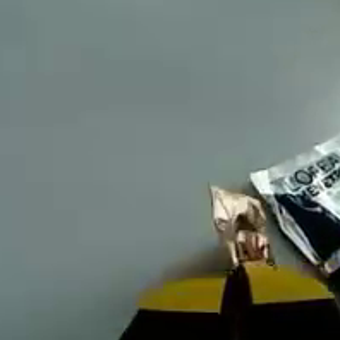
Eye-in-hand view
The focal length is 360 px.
In this image, pixel <213, 153> is behind the crinkled gold foil packet @ <238, 224> by roughly 73 mm.
The distance between the lens and pixel <172, 115> is 216 mm.
From the camera's viewpoint, the closer of pixel <325, 231> and pixel <234, 222> is pixel <234, 222>.
Seen from the camera, pixel <268, 287> lies at a depth of 88 mm.
As the crow flies, the crinkled gold foil packet @ <238, 224> to pixel <234, 222> is 2 mm.
In the real scene, pixel <268, 287> and pixel <213, 153> are separated by 124 mm, point to point.
The distance from the camera to pixel <129, 90> comes out to 219 mm.
The camera sees pixel <186, 268> at a depth of 158 mm.
